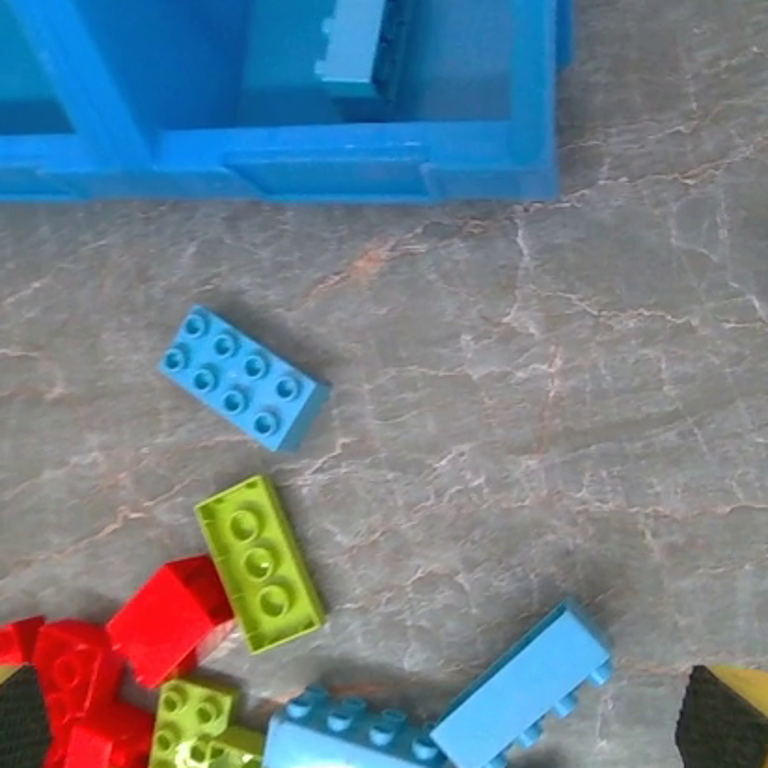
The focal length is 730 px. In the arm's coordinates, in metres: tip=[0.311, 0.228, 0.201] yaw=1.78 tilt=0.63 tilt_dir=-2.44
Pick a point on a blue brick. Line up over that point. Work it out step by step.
Blue brick: pixel (347, 30)
Spot straight below the gripper: (524, 561)
Gap right in the image ≈ -0.054 m
Gap up in the image ≈ 0.193 m
Image right, in the arm's axes = (cos(yaw), sin(yaw)) = (cos(1.78), sin(1.78)) = (-0.208, 0.978)
Image up, in the arm's axes = (-sin(yaw), cos(yaw)) = (-0.978, -0.208)
Move = gap right × image right + gap up × image up = -0.054 × (-0.208, 0.978) + 0.193 × (-0.978, -0.208) = (-0.178, -0.093) m
Target = tip + move = (0.311, 0.228) + (-0.178, -0.093) = (0.133, 0.135) m
Distance to move = √((-0.178)² + (-0.093)²) = 0.201 m
Lined up before the move (within 0.02 m)? 0.201 ≥ 0.02, so no
